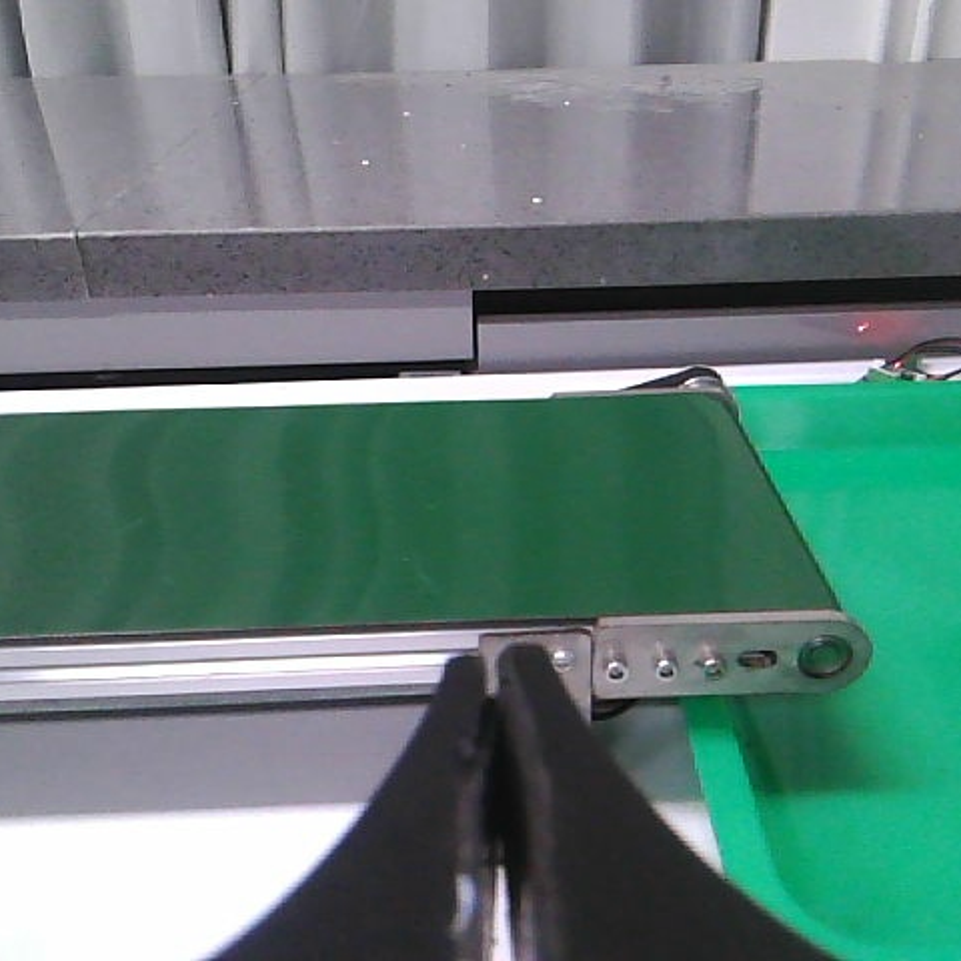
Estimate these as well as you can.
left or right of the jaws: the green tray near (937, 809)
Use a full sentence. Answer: With respect to the fingers, the green tray near (937, 809) is located on the right.
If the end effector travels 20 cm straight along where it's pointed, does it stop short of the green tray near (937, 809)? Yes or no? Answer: No
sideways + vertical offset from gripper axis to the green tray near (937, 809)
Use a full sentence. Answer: In gripper coordinates, pointing the fingers straight at the green tray near (937, 809) calls for a shift of 13.5 cm right and 13.9 cm down.
